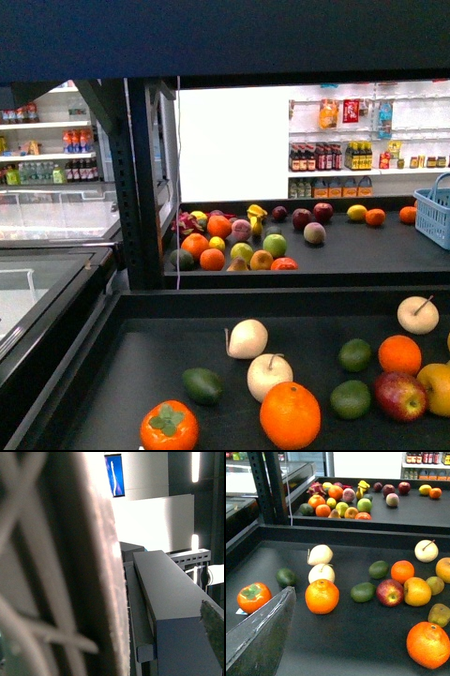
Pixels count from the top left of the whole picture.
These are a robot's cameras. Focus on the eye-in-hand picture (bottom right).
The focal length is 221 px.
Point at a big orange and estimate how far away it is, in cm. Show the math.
Location: (429, 644)
Opposite edges: (414, 660), (444, 630)
Size in pixels = sqrt((444 - 414)**2 + (660 - 630)**2) = 42 px
Real size ~ 9.6 cm
Depth = focal length * real size / size in pixels = 221 * 9.6 / 42 = 50.5 cm
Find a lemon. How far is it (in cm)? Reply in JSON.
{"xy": [425, 489], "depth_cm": 152.3}
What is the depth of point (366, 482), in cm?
170.9
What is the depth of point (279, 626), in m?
0.09
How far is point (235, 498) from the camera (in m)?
1.01
